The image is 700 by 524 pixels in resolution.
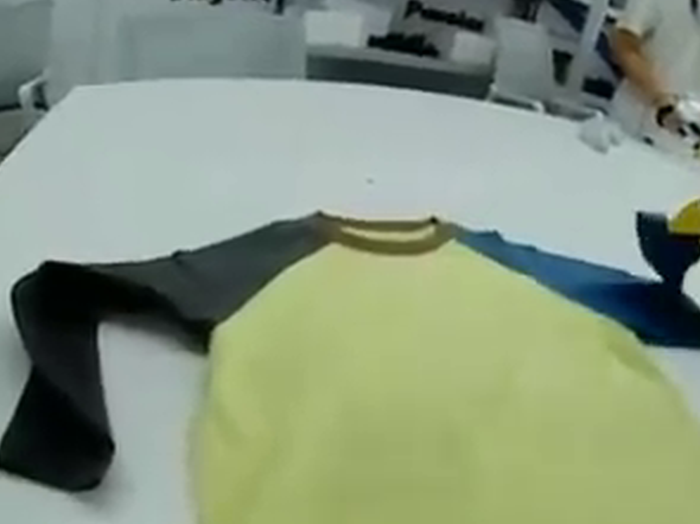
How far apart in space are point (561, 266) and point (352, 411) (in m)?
0.31

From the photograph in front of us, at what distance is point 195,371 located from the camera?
298 millimetres

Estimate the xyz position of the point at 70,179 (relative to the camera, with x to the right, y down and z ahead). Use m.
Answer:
(-0.328, -0.110, 0.523)

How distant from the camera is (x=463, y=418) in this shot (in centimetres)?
28.7

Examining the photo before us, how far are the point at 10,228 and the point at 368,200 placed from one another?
381 mm

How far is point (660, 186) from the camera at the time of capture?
0.94 m

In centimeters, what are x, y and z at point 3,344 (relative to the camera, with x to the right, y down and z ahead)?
(-24.4, 4.5, 28.9)

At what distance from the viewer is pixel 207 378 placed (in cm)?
29.1

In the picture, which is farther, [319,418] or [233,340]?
[233,340]

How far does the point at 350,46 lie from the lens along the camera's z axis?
6.833ft

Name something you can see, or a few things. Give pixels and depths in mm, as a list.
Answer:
- garment [456, 494]: 240 mm
- white table [172, 138]: 661 mm

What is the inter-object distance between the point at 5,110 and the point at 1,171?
174.0 cm

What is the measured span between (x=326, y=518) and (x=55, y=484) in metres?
0.14

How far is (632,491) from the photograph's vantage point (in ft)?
0.81

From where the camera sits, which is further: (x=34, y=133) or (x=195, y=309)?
(x=34, y=133)

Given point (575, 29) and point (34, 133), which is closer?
point (34, 133)

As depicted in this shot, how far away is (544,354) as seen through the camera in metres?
0.35

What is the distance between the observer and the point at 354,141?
73.2cm
